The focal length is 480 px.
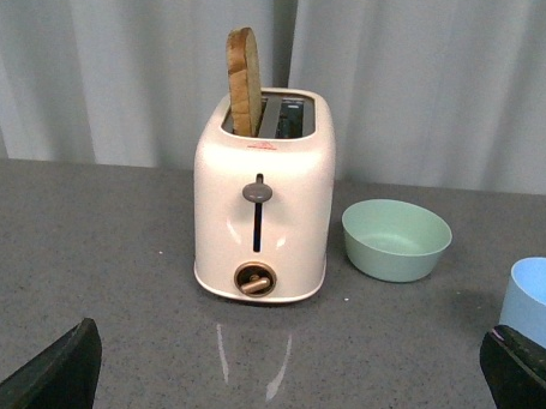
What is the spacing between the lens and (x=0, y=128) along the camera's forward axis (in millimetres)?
743

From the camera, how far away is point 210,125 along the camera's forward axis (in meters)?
0.448

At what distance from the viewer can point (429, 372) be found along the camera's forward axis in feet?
1.353

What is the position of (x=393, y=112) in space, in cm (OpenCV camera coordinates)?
(16.9, -13.0, 70.2)

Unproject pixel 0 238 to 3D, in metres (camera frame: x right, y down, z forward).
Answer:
(-0.331, 0.040, 0.559)

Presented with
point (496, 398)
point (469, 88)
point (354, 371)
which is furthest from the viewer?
point (469, 88)

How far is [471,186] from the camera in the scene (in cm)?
75.5

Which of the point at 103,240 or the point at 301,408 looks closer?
the point at 301,408

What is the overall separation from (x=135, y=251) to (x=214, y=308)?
0.139 m

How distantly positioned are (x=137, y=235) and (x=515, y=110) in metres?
0.544

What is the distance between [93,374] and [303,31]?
1.945ft

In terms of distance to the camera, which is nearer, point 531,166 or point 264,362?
point 264,362

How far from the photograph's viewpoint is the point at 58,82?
2.329 feet

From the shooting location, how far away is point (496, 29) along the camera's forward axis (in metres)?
0.644

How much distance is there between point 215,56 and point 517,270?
0.448 m

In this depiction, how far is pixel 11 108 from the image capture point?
0.699 m

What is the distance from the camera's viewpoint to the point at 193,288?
0.492 metres

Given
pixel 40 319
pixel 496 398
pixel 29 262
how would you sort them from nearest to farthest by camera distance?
pixel 496 398
pixel 40 319
pixel 29 262

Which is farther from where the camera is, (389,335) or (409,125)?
(409,125)

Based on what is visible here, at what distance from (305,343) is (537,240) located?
0.376 m

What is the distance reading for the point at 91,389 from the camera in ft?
0.303

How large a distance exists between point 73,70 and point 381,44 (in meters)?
0.435

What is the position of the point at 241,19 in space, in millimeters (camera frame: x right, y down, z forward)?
(-40, -234, 622)
